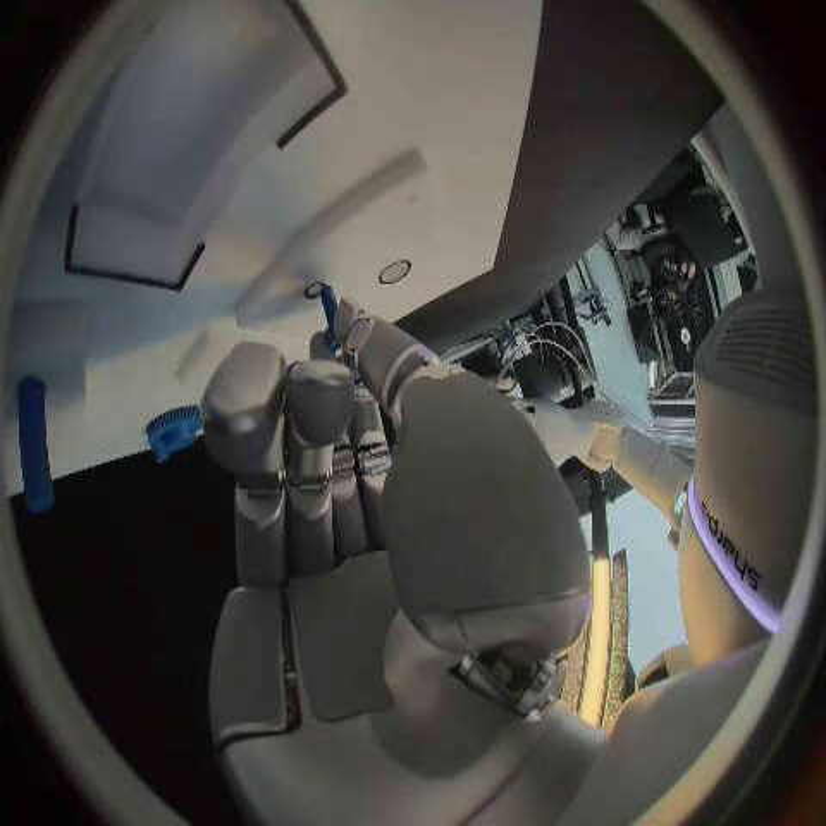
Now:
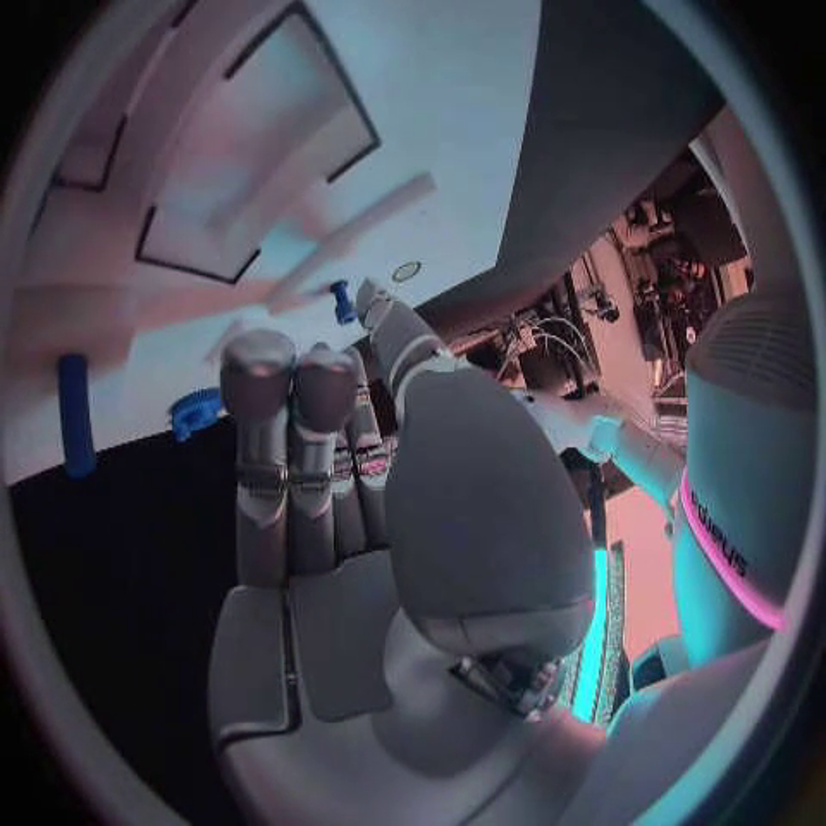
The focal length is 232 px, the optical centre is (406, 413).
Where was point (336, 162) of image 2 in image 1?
[288, 119]
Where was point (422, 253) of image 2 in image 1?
[412, 251]
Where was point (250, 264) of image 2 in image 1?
[195, 263]
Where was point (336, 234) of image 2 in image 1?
[309, 227]
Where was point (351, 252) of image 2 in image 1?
[328, 247]
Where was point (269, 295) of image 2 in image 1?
[238, 301]
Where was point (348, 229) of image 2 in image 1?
[323, 220]
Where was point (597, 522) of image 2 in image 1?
[599, 532]
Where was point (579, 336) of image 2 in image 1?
[577, 340]
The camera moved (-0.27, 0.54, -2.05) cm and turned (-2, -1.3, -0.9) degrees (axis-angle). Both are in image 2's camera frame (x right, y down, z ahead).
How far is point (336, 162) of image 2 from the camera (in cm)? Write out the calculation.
In image 1: (288, 119)
Lens distortion: too large to triangulate
Depth by eye ≈ 4.8 cm
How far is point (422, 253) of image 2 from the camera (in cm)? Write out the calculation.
In image 1: (412, 251)
Lens distortion: too large to triangulate
Depth by eye ≈ 14.6 cm
